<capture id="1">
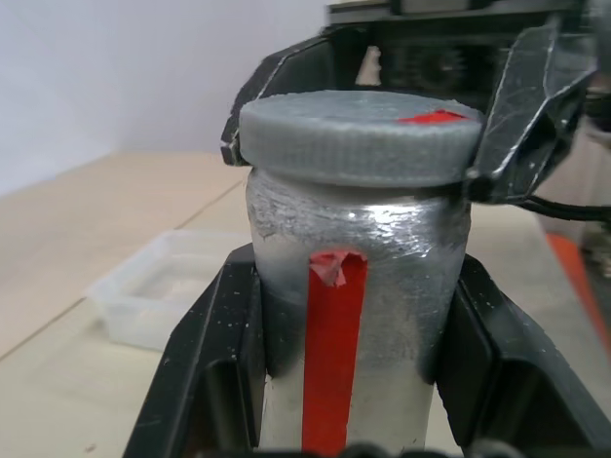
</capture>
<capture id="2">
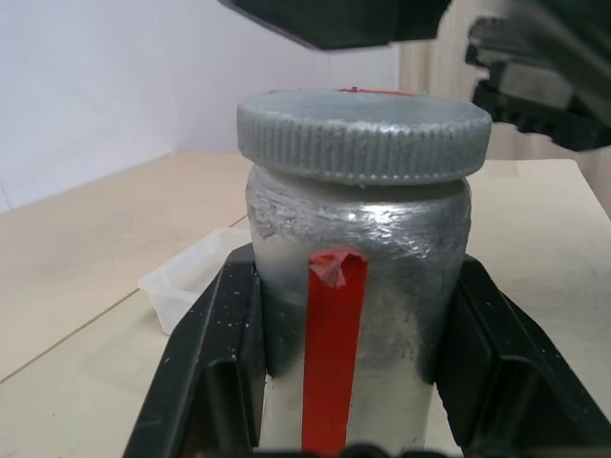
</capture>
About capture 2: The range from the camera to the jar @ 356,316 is 6.4 centimeters.
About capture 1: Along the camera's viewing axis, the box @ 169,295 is 28.9 centimeters out.
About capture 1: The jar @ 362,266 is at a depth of 6.1 centimeters.
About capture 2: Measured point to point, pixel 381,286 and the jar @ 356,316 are 0.6 centimeters apart.
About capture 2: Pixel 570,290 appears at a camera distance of 28.0 centimeters.
